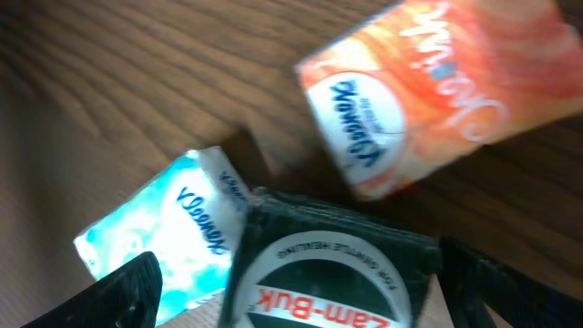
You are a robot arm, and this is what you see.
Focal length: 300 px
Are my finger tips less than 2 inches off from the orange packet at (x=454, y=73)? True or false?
false
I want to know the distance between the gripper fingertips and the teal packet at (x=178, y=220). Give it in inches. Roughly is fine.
2
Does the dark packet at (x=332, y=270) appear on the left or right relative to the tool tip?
right
